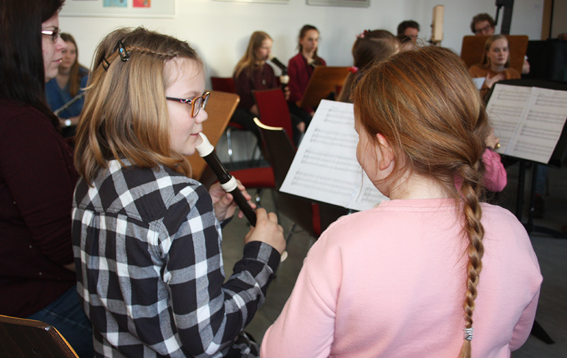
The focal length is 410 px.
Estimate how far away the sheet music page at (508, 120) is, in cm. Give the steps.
Edges: (526, 87), (499, 153)
Real size ~ 34.3 cm
Size in pixels = sqrt((526 - 499)**2 + (153 - 87)**2) = 71 px
Depth = focal length * real size / size in pixels = 410 * 34.3 / 71 = 198.1 cm
